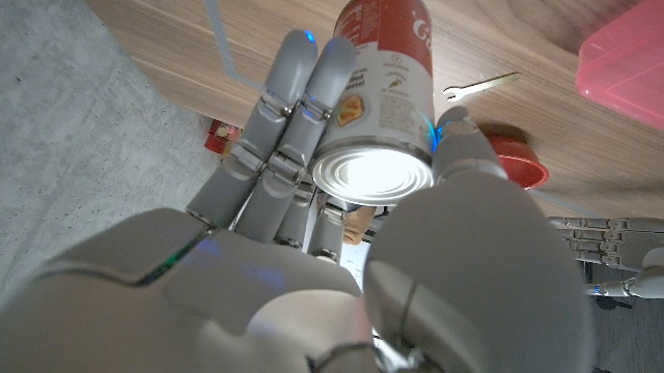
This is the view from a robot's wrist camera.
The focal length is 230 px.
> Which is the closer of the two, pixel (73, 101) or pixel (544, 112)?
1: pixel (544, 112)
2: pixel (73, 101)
1
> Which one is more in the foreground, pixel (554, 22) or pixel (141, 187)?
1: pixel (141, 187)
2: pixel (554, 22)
2
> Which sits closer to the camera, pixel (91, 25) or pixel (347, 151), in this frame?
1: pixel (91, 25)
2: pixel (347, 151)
2
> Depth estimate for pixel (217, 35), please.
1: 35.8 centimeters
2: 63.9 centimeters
1
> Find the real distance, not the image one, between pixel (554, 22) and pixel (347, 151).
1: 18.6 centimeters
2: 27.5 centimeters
2
